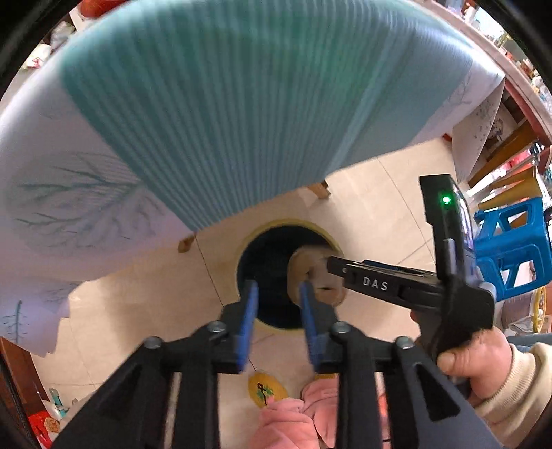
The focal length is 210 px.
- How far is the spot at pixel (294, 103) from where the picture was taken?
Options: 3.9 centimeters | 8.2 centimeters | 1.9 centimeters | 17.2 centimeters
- 8.2 centimeters
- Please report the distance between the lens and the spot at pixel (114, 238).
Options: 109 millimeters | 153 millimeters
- 109 millimeters
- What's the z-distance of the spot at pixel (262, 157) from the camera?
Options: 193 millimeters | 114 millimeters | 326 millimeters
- 114 millimeters
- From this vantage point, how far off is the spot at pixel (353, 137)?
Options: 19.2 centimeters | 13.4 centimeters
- 13.4 centimeters
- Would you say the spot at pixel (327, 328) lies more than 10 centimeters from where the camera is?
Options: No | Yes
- No
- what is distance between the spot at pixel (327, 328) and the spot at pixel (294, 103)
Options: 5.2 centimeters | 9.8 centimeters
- 9.8 centimeters
